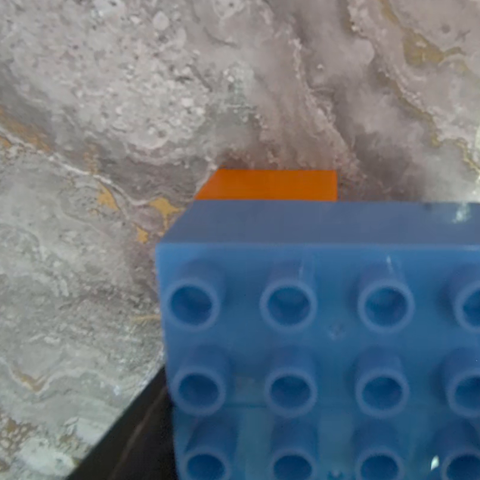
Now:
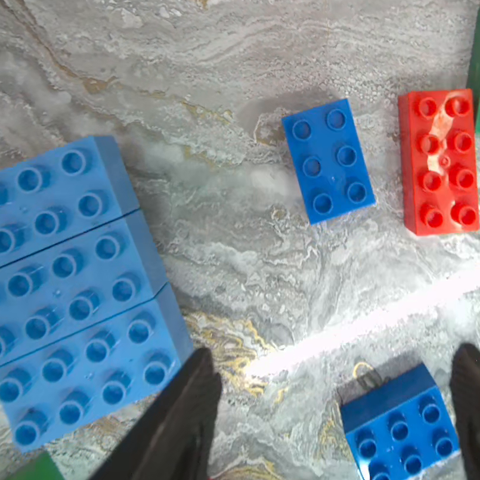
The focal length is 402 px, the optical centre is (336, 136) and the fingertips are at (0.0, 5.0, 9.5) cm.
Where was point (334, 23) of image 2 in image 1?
out of view
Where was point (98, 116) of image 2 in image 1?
[404, 107]
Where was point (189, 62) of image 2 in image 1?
out of view
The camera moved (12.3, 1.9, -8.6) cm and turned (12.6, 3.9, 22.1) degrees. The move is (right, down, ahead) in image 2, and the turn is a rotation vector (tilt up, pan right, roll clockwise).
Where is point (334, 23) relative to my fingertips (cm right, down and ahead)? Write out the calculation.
Same point in image 1: out of view, so can't triangulate
Depth by eye ≈ 20.3 cm
Right of the camera ≈ -0.1 cm
Down from the camera ≈ -5.3 cm
From the fingertips = (right, down, depth) − fingertips = (-0.1, -5.3, 20.3) − (0.0, 5.0, 9.5) = (-0.1, -10.3, 10.8) cm
If I closed now, would that point be between the fingertips? no
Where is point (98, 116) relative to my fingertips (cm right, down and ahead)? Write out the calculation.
Same point in image 1: (404, 107)
Lens distortion: small
With the camera's turn undone = (404, 107) rotated by (-12.6, -3.9, -22.1) degrees = (378, 175)
Parallax in x = 378 − 98 = 280 px
Pixels from centre = 378 − 336 = 42 px
Depth = (focal length × move right − pixels from centre × move ahead) ÷ parallax = (402 × 12.3 − 42 × (-8.6)) ÷ 280 = (4944.6 − (-361.2)) ÷ 280 = 5305.8 ÷ 280 = 18.9 cm
Right of the camera = (x − centre x) × depth ÷ focal length = (98 − 336) × 18.9 ÷ 402 = -11.2 cm
Down from the camera = (y − centre y) × depth ÷ focal length = (116 − 136) × 18.9 ÷ 402 = -0.9 cm
From the fingertips = (right, down, depth) − fingertips = (-11.2, -0.9, 18.9) − (0.0, 5.0, 9.5) = (-11.2, -5.9, 9.4) cm
If I closed now, would that point be between the fingertips? no
